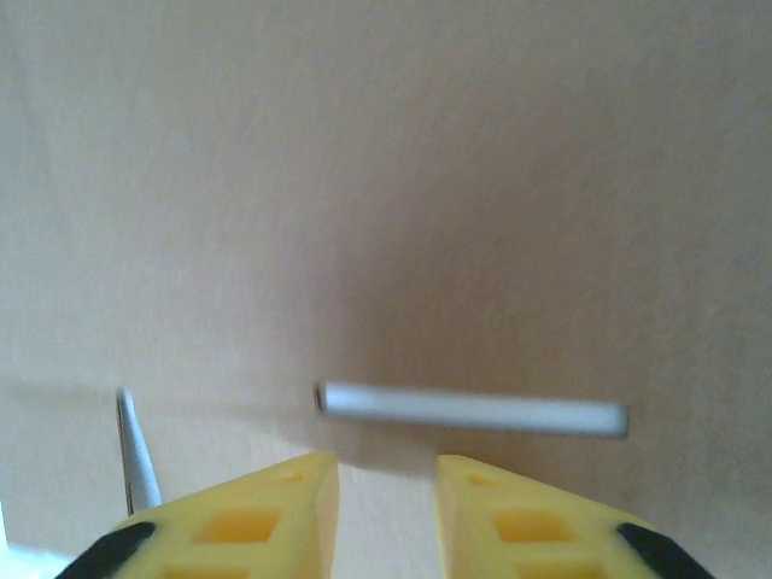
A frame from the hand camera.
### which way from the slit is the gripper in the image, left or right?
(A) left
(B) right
A

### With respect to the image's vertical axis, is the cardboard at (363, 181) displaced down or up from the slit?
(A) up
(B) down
A

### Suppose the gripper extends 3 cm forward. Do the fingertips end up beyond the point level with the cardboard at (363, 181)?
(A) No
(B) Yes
B

